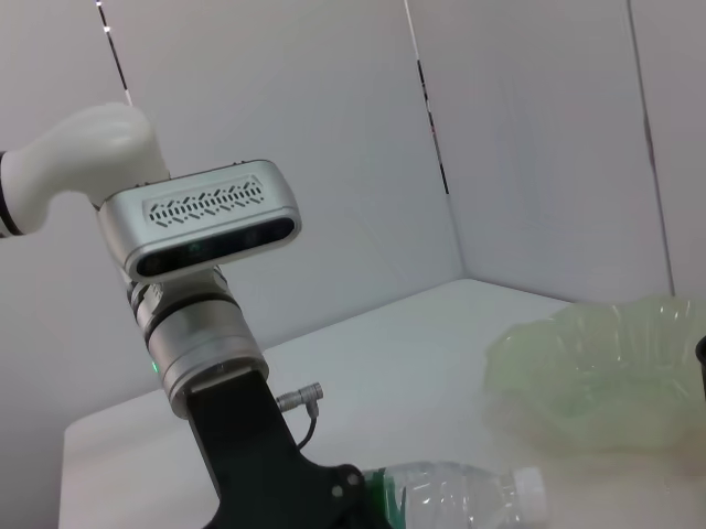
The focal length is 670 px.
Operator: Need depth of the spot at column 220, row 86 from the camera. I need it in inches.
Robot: roughly 33.8 inches
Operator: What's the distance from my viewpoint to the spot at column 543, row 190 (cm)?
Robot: roughly 79.6 centimeters
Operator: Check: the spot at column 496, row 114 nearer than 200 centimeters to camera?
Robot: yes
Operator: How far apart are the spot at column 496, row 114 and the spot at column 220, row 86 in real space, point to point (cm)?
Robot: roughly 35.1 centimeters
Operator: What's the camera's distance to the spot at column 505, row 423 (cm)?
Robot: roughly 56.9 centimeters
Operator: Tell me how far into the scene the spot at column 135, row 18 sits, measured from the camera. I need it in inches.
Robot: roughly 31.8 inches
